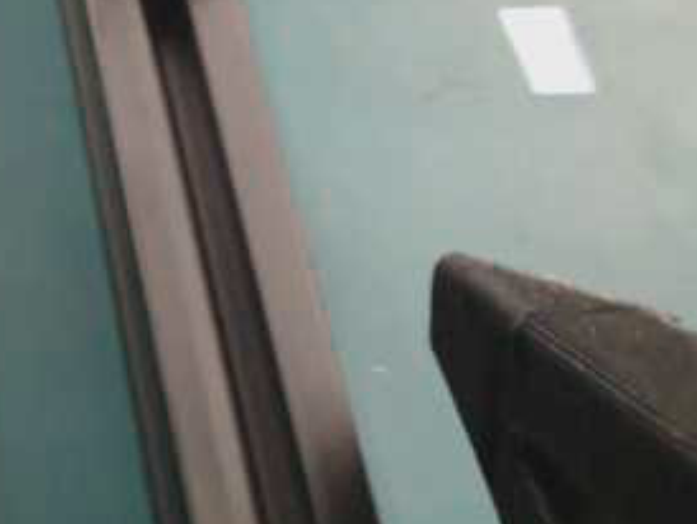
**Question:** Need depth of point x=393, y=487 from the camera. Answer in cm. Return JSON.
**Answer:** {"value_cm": 20.6}

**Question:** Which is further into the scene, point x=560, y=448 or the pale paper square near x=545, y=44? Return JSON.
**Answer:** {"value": "pale paper square near x=545, y=44"}

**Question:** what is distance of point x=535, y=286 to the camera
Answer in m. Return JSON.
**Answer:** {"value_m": 0.150}

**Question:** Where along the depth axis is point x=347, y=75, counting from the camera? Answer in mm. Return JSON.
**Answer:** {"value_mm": 245}

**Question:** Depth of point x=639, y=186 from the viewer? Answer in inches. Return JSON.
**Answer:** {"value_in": 9.6}

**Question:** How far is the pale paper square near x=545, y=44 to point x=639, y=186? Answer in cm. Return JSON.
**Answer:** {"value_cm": 2.9}

